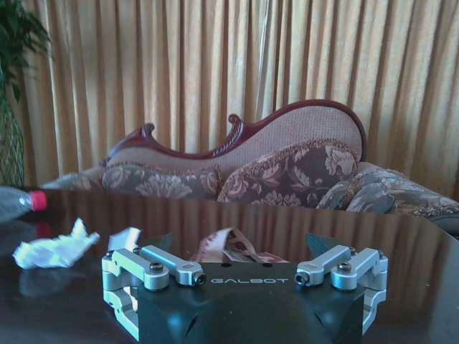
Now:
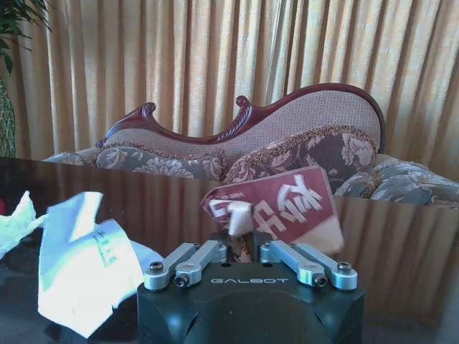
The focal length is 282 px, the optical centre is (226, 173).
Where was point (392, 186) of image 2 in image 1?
[366, 194]
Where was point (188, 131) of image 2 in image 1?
[186, 147]
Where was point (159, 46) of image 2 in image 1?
[155, 69]
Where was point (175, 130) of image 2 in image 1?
[173, 147]
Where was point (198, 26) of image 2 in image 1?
[190, 50]
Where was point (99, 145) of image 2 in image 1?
[103, 164]
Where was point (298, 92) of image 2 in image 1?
[285, 109]
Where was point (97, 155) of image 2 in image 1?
[102, 175]
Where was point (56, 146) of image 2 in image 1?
[60, 167]
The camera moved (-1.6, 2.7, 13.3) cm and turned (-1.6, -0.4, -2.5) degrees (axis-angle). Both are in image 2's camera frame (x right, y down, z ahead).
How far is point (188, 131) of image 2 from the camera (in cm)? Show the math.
In image 1: (186, 147)
Lens distortion: small
Without the rotation = (186, 147) rotated by (1.6, 0.4, 2.5) degrees = (189, 137)
Shift in y = 137 - 131 = 6 px, too small to triangulate
Depth by eye ~ 222.0 cm
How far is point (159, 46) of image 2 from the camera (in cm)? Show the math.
In image 1: (155, 69)
Lens distortion: small
Without the rotation = (155, 69) rotated by (1.6, 0.4, 2.5) degrees = (161, 57)
Shift in y = 57 - 46 = 11 px
Pixels from centre = 57 - 173 = -116 px
Depth = (focal length * move down - pixels from centre * move ahead) / shift = (282 * 2.7 - (-116) * 13.3) / 11 = (761.4 - (-1542.8)) / 11 = 2304.2 / 11 = 209.5 cm
